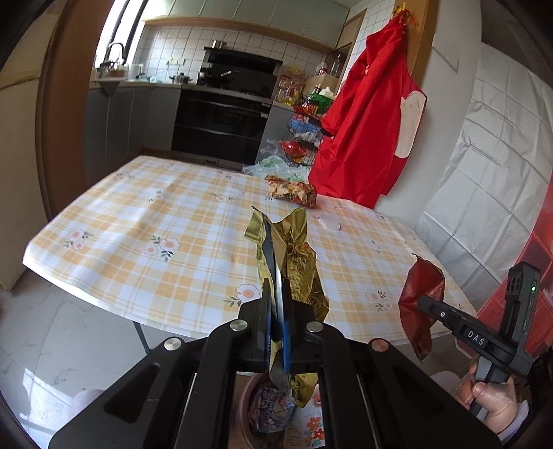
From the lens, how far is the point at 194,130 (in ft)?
6.04

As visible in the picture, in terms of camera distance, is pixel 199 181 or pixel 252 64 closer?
pixel 199 181

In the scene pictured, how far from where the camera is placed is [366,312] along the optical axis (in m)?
0.36

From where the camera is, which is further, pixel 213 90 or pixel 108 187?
pixel 213 90

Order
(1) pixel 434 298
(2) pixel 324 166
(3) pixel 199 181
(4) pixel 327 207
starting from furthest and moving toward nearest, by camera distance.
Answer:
(2) pixel 324 166 > (4) pixel 327 207 > (3) pixel 199 181 > (1) pixel 434 298

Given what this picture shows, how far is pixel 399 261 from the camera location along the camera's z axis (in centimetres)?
55.9

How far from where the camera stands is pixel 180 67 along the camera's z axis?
1.80 metres

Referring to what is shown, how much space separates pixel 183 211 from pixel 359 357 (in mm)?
466

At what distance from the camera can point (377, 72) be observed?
543 millimetres

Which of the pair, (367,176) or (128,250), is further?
(367,176)

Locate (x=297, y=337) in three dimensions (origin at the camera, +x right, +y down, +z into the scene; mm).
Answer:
(9, 43, 76)

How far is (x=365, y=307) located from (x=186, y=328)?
0.32 metres

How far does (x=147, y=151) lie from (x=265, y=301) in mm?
2334

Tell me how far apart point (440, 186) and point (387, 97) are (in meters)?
0.51

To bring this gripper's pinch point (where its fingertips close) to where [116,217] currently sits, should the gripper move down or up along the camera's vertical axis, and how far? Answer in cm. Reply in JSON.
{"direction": "up", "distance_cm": 6.2}

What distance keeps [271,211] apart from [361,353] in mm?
521

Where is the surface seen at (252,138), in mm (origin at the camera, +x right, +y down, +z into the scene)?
(-223, -898, 1962)

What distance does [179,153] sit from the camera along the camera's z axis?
6.385 ft

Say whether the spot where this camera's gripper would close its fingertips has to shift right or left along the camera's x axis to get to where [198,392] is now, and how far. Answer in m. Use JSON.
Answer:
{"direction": "left", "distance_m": 0.021}

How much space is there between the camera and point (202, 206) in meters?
0.50

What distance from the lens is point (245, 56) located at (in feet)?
5.80

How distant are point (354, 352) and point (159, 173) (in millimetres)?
677

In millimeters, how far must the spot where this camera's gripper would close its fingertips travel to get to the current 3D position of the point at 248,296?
211

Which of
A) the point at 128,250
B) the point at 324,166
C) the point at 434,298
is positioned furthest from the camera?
the point at 324,166

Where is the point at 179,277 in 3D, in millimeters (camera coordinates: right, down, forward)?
(-152, 77, 309)

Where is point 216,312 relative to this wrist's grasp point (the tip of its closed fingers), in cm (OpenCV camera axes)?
(-8.4, 8.5, 15.2)

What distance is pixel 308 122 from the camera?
136.6 cm
